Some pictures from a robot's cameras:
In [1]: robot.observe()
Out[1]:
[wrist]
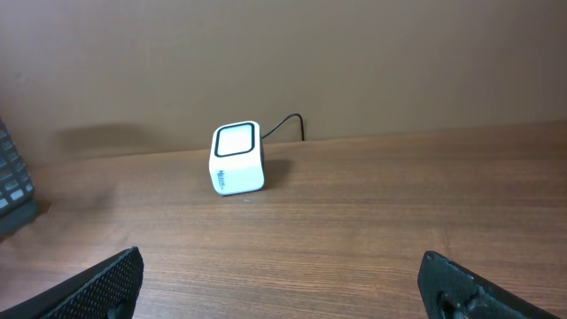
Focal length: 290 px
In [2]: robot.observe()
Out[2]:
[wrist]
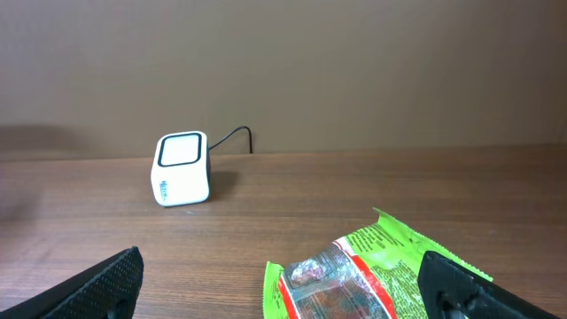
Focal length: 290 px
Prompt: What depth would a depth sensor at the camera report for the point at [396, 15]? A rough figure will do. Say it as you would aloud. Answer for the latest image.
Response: five hundred one millimetres

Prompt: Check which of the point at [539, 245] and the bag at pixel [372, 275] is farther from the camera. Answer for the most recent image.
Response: the point at [539, 245]

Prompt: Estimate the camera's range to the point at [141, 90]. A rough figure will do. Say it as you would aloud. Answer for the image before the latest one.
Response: six hundred seventy-one millimetres

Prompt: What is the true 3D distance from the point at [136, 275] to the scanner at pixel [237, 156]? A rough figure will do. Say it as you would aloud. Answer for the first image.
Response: three hundred eighty-eight millimetres

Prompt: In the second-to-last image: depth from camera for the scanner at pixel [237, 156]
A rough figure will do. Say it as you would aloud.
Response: four hundred seventy-eight millimetres

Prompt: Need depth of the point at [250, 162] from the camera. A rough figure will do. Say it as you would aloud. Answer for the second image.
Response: six hundred eight millimetres

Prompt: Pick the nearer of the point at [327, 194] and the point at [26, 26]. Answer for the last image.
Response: the point at [327, 194]

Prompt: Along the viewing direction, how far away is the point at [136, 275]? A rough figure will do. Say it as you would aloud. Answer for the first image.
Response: ninety-two millimetres

